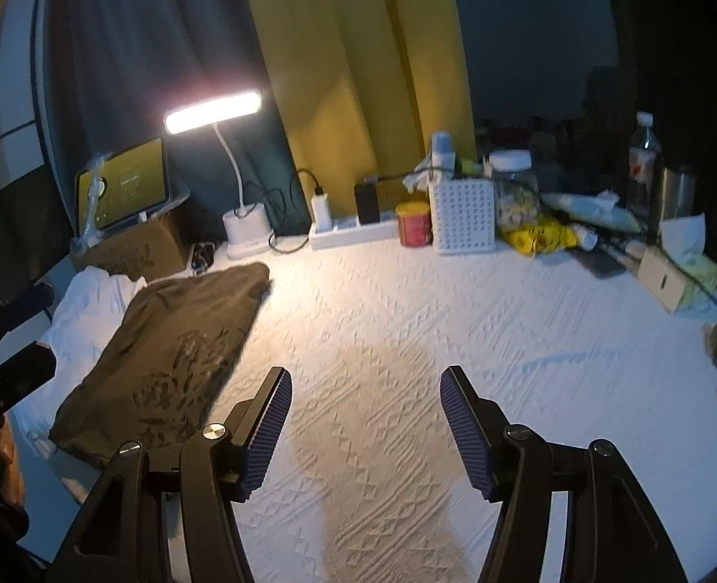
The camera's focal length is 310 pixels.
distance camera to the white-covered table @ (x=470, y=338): 29.0 centimetres
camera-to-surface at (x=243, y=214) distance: 56.8 centimetres
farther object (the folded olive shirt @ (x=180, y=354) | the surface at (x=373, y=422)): The folded olive shirt @ (x=180, y=354)
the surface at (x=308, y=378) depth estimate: 29.2 centimetres
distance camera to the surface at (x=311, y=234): 53.0 centimetres
